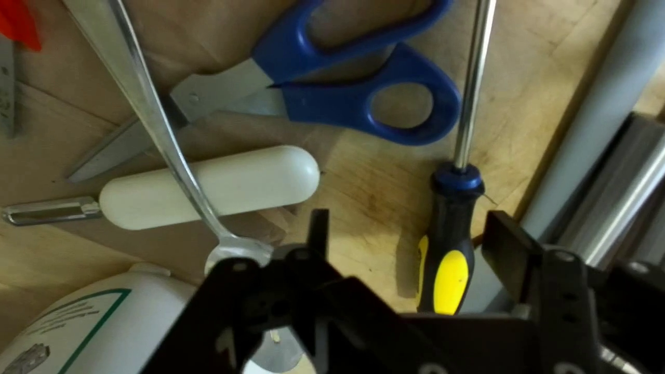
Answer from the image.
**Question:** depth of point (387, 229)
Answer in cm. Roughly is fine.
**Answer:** Approximately 21 cm.

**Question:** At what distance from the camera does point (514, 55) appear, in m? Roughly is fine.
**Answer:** Approximately 0.15 m.

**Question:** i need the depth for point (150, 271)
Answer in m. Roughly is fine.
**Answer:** Somewhere near 0.23 m.

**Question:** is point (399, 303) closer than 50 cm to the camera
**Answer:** Yes.

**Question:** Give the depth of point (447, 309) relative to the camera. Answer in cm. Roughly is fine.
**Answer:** 20 cm, roughly.

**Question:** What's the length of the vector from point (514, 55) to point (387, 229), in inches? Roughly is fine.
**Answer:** Looks like 4 in.

